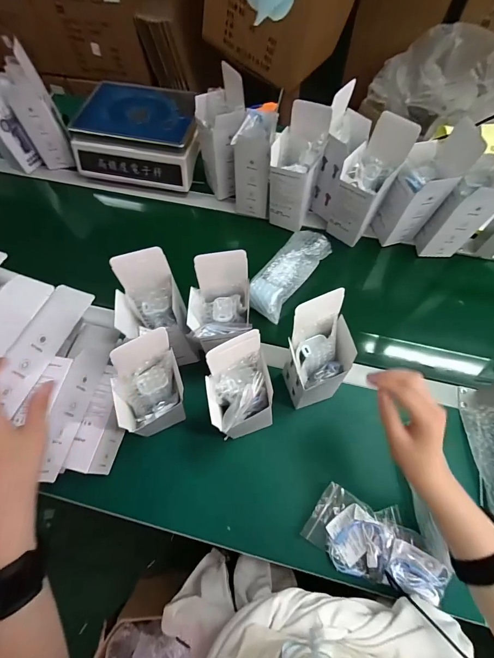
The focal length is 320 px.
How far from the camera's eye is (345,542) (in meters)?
0.474

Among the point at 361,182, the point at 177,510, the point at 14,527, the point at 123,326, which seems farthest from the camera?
the point at 361,182

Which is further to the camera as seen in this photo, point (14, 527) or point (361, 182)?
point (361, 182)

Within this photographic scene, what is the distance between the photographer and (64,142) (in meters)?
0.760

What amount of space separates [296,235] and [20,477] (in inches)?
23.81

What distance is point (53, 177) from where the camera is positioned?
84.5cm

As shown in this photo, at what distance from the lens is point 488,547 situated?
309 millimetres

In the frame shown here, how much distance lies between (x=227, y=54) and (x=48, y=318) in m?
1.218

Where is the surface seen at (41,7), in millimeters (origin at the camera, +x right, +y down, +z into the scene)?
(-731, -1144, 1147)

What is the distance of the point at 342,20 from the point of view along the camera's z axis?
3.501ft

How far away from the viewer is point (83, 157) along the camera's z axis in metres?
0.755

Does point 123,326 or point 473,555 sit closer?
point 473,555

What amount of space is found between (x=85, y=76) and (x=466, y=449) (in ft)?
5.925

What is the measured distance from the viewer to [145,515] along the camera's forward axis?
1.680ft

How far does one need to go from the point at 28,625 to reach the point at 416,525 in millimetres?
492

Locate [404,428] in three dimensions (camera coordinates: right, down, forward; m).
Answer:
(0.160, 0.102, 0.328)

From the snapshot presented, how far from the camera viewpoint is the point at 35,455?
26.8 cm

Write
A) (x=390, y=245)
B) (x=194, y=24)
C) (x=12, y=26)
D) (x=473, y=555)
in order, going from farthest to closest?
(x=12, y=26)
(x=194, y=24)
(x=390, y=245)
(x=473, y=555)

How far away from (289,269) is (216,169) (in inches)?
10.99

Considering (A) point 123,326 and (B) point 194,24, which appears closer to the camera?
(A) point 123,326

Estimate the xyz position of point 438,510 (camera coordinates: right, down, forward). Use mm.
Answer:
(194, 185, 327)

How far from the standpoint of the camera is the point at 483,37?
48.06 inches

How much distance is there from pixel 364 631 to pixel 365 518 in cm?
13.8
